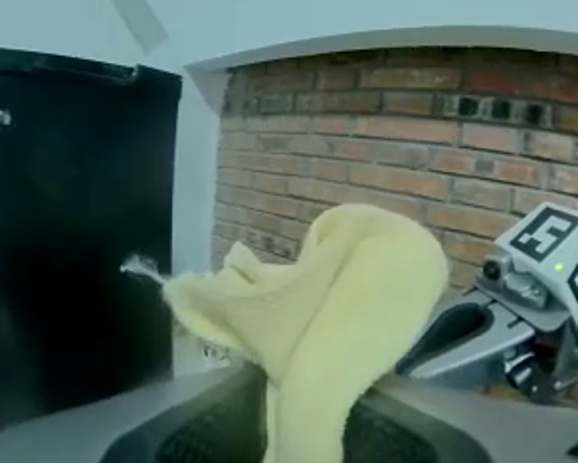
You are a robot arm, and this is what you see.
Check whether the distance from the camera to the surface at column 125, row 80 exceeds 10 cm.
Yep.
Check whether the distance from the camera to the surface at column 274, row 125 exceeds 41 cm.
Yep.
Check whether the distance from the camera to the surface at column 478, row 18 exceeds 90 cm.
Nope.
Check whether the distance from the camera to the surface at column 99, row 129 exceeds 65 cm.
Nope.
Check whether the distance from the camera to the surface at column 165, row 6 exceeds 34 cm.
Yep.
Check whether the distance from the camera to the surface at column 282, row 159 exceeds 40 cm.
Yep.
